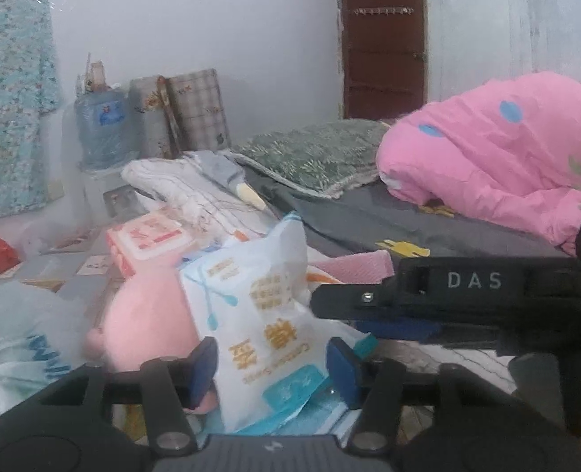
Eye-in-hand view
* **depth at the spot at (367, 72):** 249.4 centimetres.
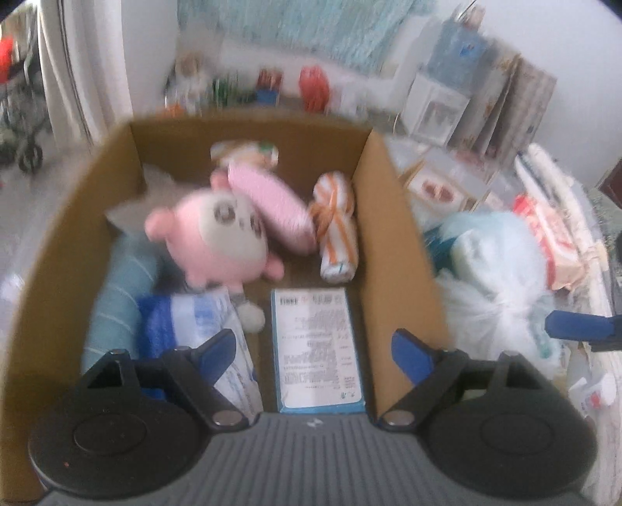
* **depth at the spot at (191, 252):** 23.5 centimetres.
